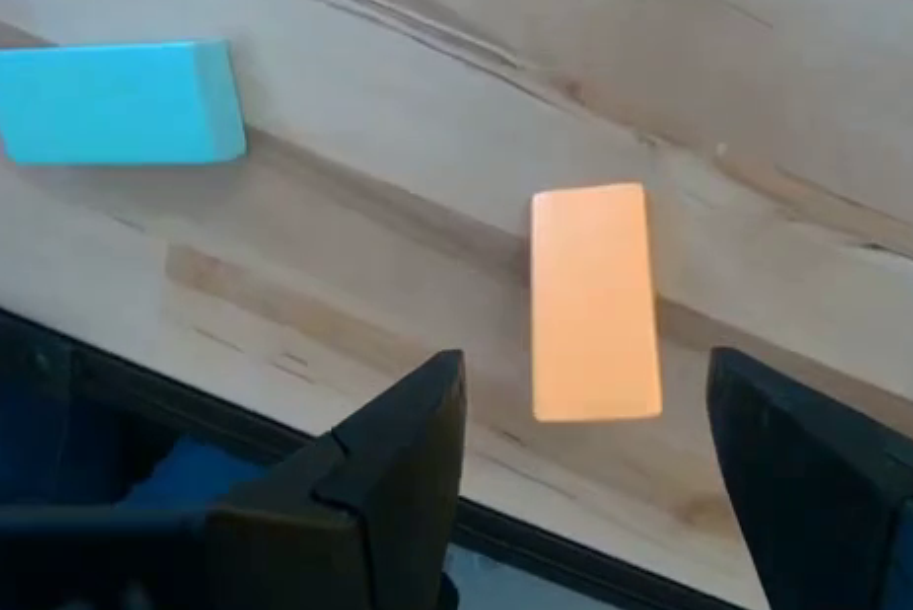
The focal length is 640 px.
1. If you cut out the small orange cuboid block seen at (594, 301) and the teal cuboid block seen at (107, 101) and pasted them in a row reversing their left-to-right order, which would be leftmost, the small orange cuboid block seen at (594, 301) or the teal cuboid block seen at (107, 101)? Format: JSON
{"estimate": "the small orange cuboid block"}
2. Starting at the middle of the photo, does the path to the small orange cuboid block seen at (594, 301) head towards or away from the right border? Format: JSON
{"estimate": "towards"}
3. Starting from the middle of the photo, should the arm slide right or left to touch the teal cuboid block seen at (107, 101)? Format: JSON
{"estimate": "left"}
